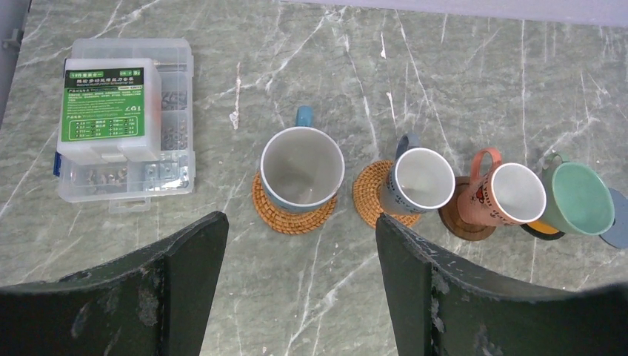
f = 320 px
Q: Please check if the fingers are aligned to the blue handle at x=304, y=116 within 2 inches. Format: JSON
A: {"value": false}
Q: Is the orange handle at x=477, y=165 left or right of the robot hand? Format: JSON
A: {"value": "right"}
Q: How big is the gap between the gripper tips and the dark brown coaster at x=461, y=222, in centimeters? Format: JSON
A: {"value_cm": 34.8}
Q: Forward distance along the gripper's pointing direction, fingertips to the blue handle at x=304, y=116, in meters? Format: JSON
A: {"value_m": 0.188}
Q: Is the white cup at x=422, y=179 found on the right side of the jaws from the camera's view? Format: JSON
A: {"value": true}
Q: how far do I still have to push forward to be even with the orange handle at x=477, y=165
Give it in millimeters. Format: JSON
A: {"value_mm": 198}
